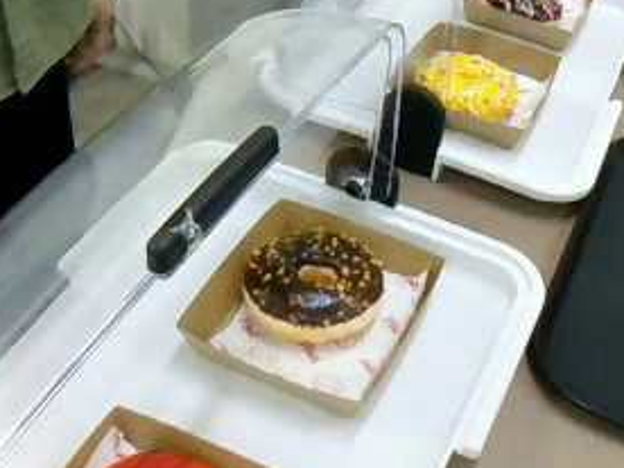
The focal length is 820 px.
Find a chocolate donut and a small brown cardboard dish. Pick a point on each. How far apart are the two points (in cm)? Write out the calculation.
Chocolate donut: pixel (313, 281), depth ≈ 54.1 cm
Small brown cardboard dish: pixel (215, 304), depth ≈ 52.3 cm
Gap across the image ≈ 6.4 cm
Depth gap = 54.1 - 52.3 = 1.8 cm
Distance = √(gap across the image² + depth gap²) = √(6.4² + 1.8²) = 6.6 cm
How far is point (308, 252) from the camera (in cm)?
55.4
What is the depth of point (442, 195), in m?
0.657
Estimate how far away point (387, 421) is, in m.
0.504
